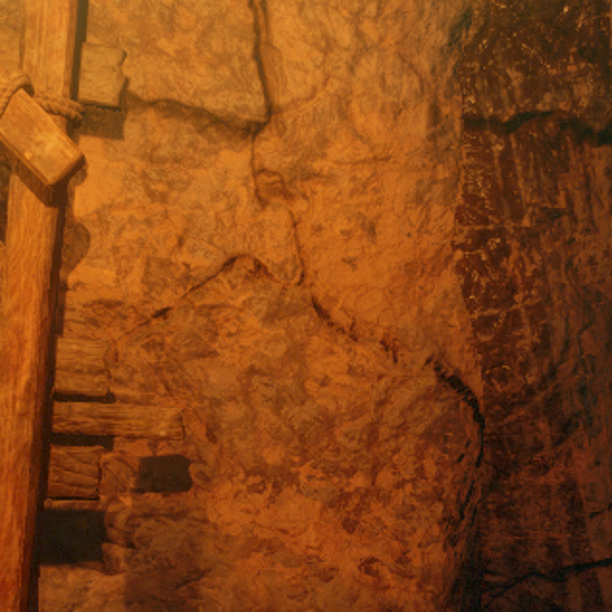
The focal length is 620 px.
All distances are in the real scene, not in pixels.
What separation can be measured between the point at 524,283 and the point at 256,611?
7.77 ft

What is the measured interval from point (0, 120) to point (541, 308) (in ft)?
9.20

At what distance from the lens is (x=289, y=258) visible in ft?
11.1

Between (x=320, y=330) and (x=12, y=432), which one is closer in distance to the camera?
(x=12, y=432)

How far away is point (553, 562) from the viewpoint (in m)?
3.53

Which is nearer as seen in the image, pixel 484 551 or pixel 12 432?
pixel 12 432

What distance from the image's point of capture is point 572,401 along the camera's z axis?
3521 mm

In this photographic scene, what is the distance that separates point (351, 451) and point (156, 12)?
2461 mm

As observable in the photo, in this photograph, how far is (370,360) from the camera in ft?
11.3

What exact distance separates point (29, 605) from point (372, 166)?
8.75ft

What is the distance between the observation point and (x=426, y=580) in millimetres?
3227

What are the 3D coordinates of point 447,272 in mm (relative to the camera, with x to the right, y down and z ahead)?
(798, -173, 3484)

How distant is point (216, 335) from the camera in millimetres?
3360

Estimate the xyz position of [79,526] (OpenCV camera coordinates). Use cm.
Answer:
(-126, 124, 334)

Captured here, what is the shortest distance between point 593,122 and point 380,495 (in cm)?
240

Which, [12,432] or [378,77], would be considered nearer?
[12,432]

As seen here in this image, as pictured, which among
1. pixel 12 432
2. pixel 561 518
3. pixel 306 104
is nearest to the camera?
pixel 12 432

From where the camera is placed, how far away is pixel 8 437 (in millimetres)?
2468

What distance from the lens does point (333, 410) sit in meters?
3.42

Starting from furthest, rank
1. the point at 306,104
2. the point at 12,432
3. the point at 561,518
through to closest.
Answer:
the point at 561,518
the point at 306,104
the point at 12,432

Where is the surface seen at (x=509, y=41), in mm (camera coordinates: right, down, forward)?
(1093, -1397, 3447)

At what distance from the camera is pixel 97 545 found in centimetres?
334

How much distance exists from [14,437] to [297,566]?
1666 millimetres
